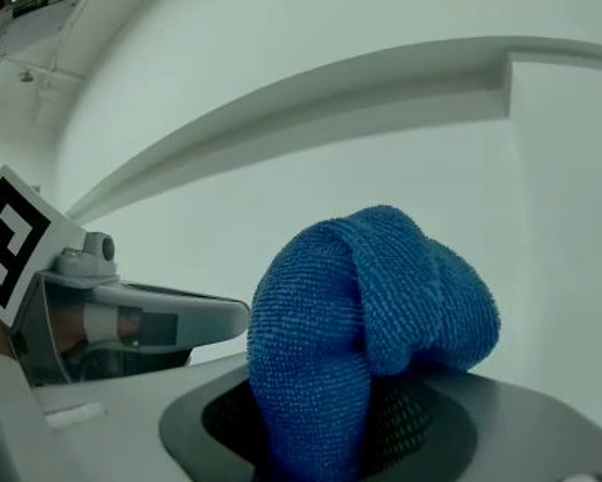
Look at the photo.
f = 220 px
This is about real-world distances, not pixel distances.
Q: Please compute the straight-line distance between the point at 360,98 and the point at 338,255.
A: Approximately 68.5 cm.
Q: Which is further off, the point at 522,173 or the point at 131,223?
A: The point at 131,223, by depth.
Q: Straight-line distance, the point at 421,124 to the point at 522,173?
A: 29.8 cm or so.
Q: How far into the scene is the point at 421,124, counting from the camera?
A: Estimated at 51.1 cm.
Q: Please report the distance between the lens and the point at 360,98.
A: Somewhere near 58.4 cm.
Q: The point at 272,124 is less than 100 cm from camera, true? Write 1 for yes and 0 for no.
A: 1
